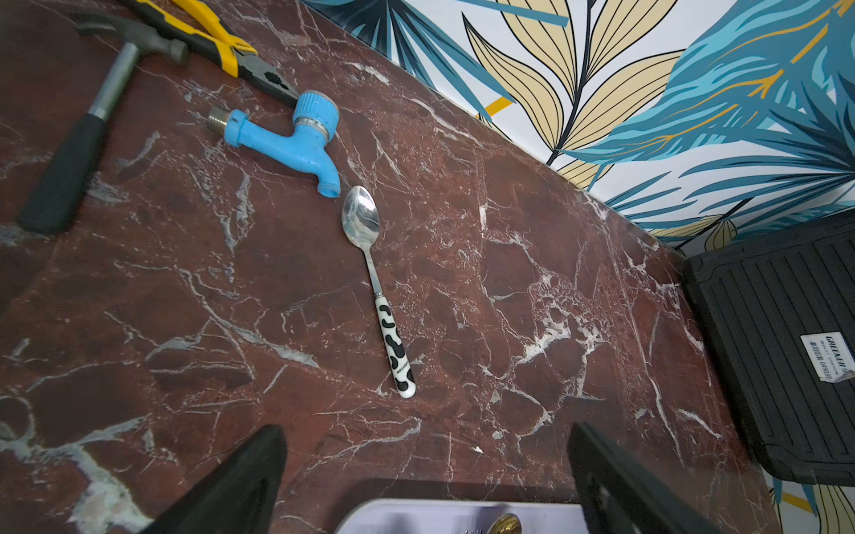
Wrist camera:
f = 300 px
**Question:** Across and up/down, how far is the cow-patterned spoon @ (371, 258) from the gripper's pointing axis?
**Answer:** left: 2.0 inches, down: 1.3 inches

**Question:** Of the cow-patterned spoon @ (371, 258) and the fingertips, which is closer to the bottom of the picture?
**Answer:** the fingertips

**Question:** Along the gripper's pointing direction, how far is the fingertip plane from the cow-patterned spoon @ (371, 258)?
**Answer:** 7.6 inches

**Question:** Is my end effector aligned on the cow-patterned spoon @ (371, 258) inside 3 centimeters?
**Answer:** no

